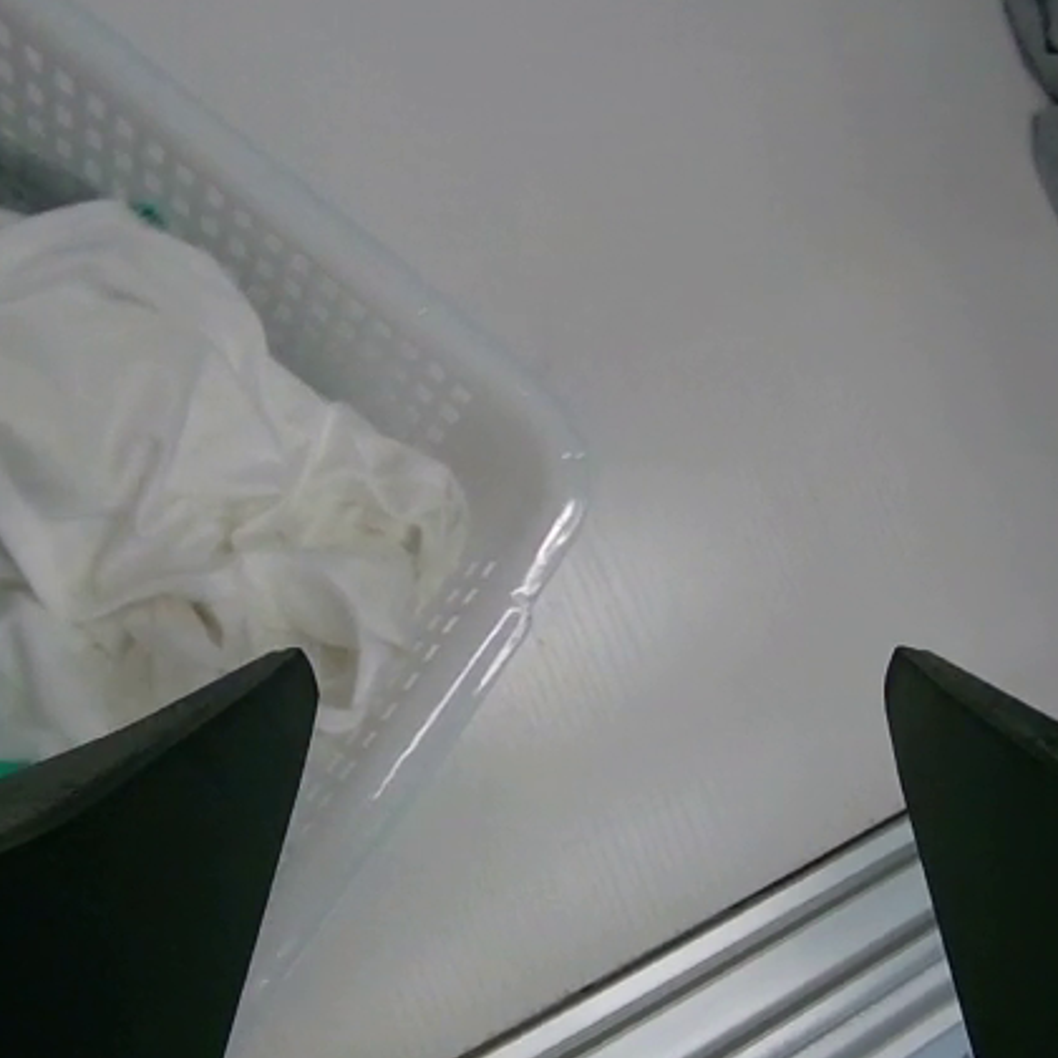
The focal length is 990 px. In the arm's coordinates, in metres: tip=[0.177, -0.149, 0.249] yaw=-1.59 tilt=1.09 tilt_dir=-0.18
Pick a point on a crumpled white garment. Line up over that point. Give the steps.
Crumpled white garment: at (175, 474)
Going straight down, the gripper lands at: (455, 697)
Gap right in the picture ≈ -0.078 m
Gap up in the picture ≈ 0.058 m
Picture right, in the arm's axes = (cos(yaw), sin(yaw)) = (cos(-1.59), sin(-1.59)) = (-0.019, -1.000)
Picture up, in the arm's axes = (-sin(yaw), cos(yaw)) = (1.000, -0.019)
Move = gap right · picture right + gap up · picture up = -0.078 · (-0.019, -1.000) + 0.058 · (1.000, -0.019) = (0.059, 0.077) m
New position = tip + move = (0.177, -0.149) + (0.059, 0.077) = (0.236, -0.072) m
Length of the move = √(0.059² + 0.077²) = 0.097 m
Already lined up (within 0.02 m)? 0.097 ≥ 0.02, so no
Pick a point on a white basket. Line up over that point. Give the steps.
White basket: at (376, 348)
Going straight down, the gripper lands at: (455, 697)
Gap right in the picture ≈ -0.026 m
Gap up in the picture ≈ 0.109 m
Picture right, in the arm's axes = (cos(yaw), sin(yaw)) = (cos(-1.59), sin(-1.59)) = (-0.019, -1.000)
Picture up, in the arm's axes = (-sin(yaw), cos(yaw)) = (1.000, -0.019)
Move = gap right · picture right + gap up · picture up = -0.026 · (-0.019, -1.000) + 0.109 · (1.000, -0.019) = (0.109, 0.024) m
New position = tip + move = (0.177, -0.149) + (0.109, 0.024) = (0.286, -0.125) m
Length of the move = √(0.109² + 0.024²) = 0.112 m
Already lined up (within 0.02 m)? 0.112 ≥ 0.02, so no
